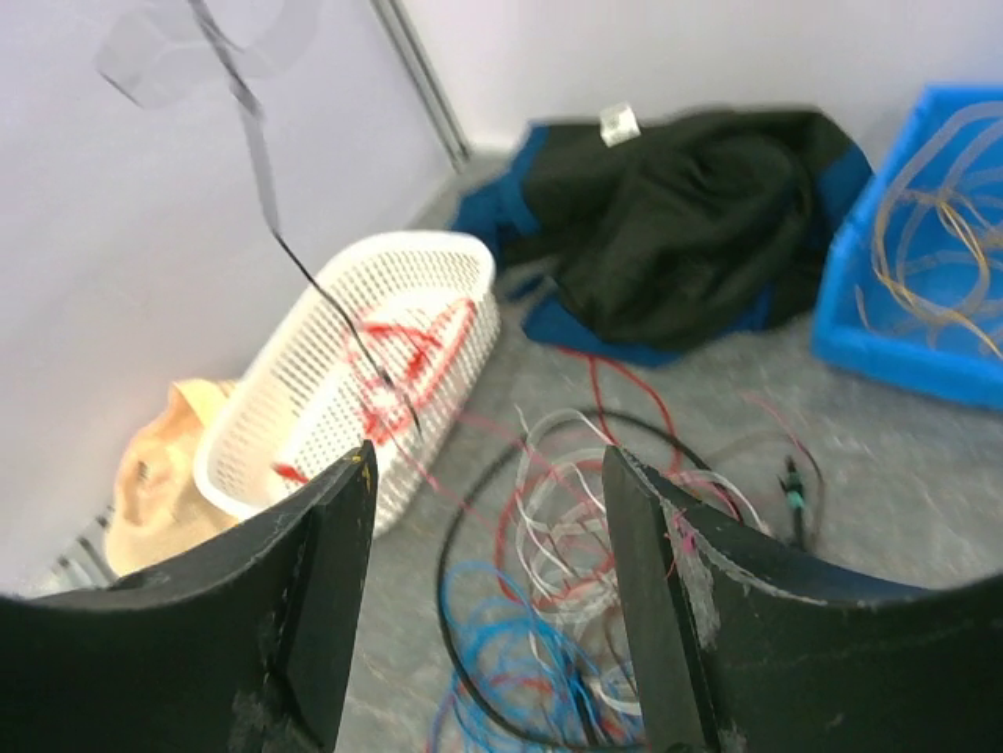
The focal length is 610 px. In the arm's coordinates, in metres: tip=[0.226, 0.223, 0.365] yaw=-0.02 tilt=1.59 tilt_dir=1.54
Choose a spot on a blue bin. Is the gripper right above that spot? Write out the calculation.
Blue bin: at (956, 369)
Where the gripper would land: (699, 744)
Gap right in the picture ~ 0.225 m
Gap up in the picture ~ 0.197 m
Picture right, in the arm's axes = (cos(yaw), sin(yaw)) = (cos(-0.02), sin(-0.02)) = (1.000, -0.020)
Picture up, in the arm's axes = (-sin(yaw), cos(yaw)) = (0.020, 1.000)
Move = gap right * picture right + gap up * picture up = 0.225 * (1.000, -0.020) + 0.197 * (0.020, 1.000) = (0.229, 0.193) m
New position = tip + move = (0.226, 0.223) + (0.229, 0.193) = (0.455, 0.416) m
Length of the move = sqrt(0.229**2 + 0.193**2) = 0.299 m
Lined up (within 0.02 m)? 0.299 >= 0.02, so no
